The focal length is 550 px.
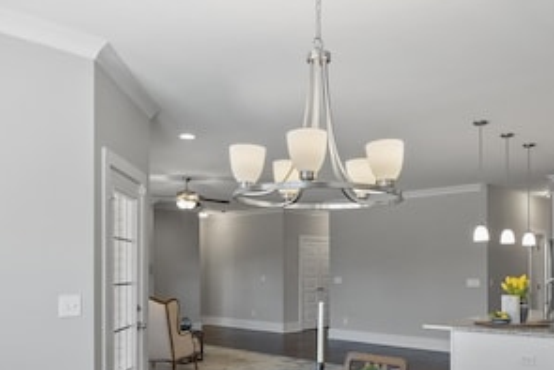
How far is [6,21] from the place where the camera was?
3007 millimetres

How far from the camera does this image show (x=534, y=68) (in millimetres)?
3645

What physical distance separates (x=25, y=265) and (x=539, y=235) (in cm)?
849

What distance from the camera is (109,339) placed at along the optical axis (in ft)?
11.0

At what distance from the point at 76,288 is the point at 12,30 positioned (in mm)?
1377

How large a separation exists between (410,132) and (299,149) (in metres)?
3.46

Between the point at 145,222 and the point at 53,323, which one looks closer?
the point at 53,323

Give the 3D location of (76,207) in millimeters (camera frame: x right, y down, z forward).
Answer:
(-1121, 144, 3143)

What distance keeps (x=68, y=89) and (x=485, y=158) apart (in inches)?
191

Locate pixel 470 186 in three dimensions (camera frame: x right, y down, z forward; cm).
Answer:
(293, 6, 831)

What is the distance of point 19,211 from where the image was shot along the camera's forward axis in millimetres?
2952

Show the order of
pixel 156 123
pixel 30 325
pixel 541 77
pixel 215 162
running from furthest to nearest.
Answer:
pixel 215 162 → pixel 156 123 → pixel 541 77 → pixel 30 325

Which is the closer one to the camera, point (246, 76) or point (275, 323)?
point (246, 76)

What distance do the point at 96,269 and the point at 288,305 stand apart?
25.3 ft

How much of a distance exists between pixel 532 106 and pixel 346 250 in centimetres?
569

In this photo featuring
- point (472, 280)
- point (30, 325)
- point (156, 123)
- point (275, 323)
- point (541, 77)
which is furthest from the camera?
point (275, 323)

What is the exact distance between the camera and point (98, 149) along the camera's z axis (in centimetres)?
335

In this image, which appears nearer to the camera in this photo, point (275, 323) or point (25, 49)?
point (25, 49)

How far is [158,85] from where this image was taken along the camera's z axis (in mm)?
4007

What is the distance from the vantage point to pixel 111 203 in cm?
345

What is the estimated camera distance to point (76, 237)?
123 inches

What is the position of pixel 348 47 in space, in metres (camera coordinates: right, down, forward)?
(0.42, -0.77, 3.36)

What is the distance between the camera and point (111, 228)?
3.43 meters
